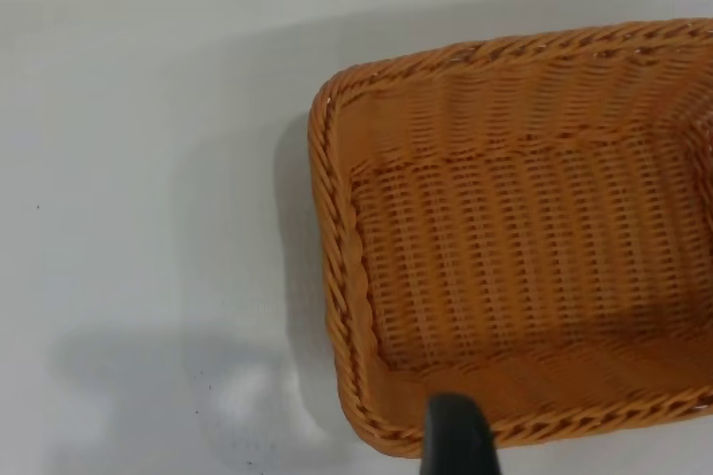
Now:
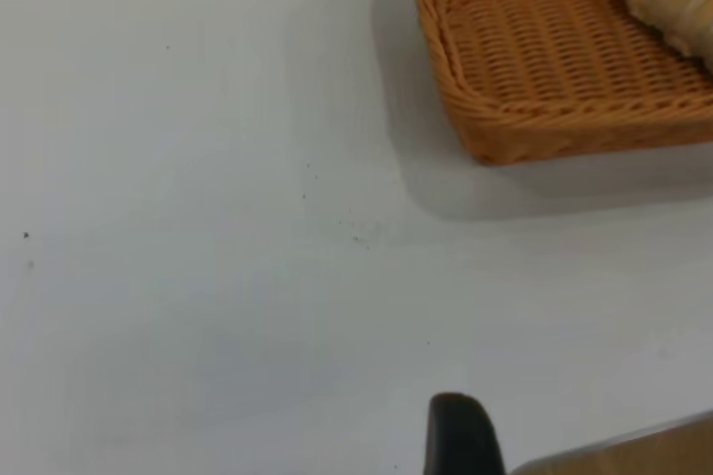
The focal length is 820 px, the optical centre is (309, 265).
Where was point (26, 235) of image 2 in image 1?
out of view
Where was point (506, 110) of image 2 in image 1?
[408, 435]
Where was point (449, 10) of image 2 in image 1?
[361, 180]
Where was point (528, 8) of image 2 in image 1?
[445, 183]
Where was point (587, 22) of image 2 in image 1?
[504, 205]
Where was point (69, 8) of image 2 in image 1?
out of view
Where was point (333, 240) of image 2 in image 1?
[225, 466]
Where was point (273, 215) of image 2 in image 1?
[163, 436]
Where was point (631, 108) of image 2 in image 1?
[530, 428]
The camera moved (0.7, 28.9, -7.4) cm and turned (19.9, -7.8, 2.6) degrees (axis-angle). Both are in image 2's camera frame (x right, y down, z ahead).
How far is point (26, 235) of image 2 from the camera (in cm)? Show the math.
In image 1: out of view, so can't triangulate
Depth ≈ 49.0 cm
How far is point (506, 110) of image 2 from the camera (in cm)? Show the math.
In image 1: (408, 435)
Lens distortion: small
Corrected for the turn = (408, 435) rotated by (-19.9, 7.8, -2.6) degrees = (566, 772)
Parallax in y = 772 − 110 = 662 px
Pixels from centre = 772 − 265 = 507 px
Depth = (focal length × move down − pixels from centre × move ahead) / parallax = (820 × 28.9 − 507 × (-7.4)) / 662 = (23698 − (-3751.8)) / 662 = 27449.8 / 662 = 41.5 cm
